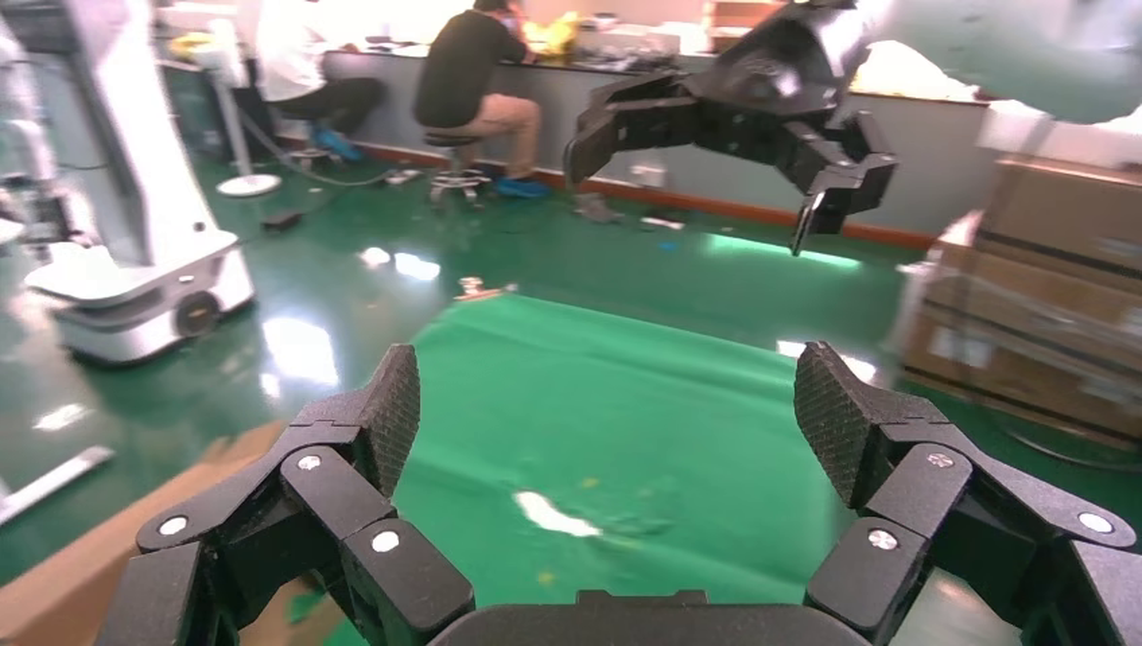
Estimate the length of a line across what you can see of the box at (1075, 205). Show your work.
Actual size: about 26.4 cm
Edges: (1058, 269), (1086, 165)
Size in pixels = sqrt((1086 - 1058)^2 + (269 - 165)^2) = 108 px
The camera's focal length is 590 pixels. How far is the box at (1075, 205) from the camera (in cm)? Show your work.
Distance from the camera = focal length * actual size / size in pixels = 590 * 26.4 / 108 = 144.2 cm
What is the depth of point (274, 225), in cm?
305.6
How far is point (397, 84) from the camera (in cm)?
371.5
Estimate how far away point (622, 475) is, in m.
0.649
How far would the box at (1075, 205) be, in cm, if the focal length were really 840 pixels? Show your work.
Distance from the camera = focal length * actual size / size in pixels = 840 * 26.4 / 108 = 205.3 cm
